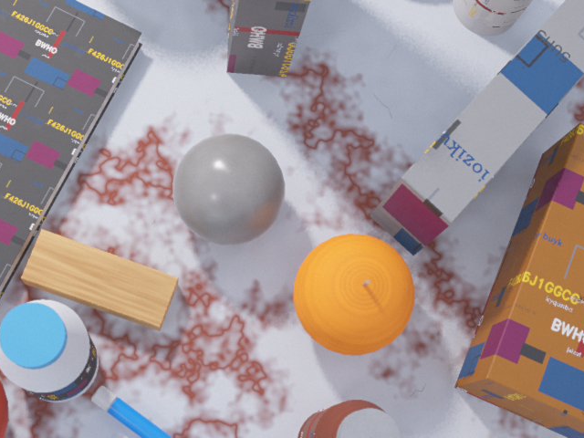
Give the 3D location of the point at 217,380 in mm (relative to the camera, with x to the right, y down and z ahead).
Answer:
(-45, 97, 635)

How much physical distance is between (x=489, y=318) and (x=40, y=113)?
0.299m

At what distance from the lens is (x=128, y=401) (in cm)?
62.6

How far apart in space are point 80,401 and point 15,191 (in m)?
0.130

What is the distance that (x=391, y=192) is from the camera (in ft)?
1.999

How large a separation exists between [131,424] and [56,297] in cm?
8.9

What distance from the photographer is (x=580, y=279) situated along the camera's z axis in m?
0.606

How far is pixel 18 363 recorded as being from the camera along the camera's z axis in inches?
19.22

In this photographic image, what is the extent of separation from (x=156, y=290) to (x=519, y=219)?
0.236 metres

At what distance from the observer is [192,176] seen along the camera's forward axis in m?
0.602

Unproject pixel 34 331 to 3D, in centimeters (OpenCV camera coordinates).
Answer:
(-12.0, 5.2, 49.2)

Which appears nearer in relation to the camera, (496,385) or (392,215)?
(496,385)

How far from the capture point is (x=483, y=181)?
23.05 inches

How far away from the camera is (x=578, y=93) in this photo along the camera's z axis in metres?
0.708

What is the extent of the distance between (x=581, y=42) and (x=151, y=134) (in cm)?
26.8

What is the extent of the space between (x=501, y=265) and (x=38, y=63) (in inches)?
12.38

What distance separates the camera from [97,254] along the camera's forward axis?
0.623m

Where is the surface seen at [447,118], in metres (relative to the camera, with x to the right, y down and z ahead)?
(0.103, -0.067, 0.692)

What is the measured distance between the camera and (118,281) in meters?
0.621
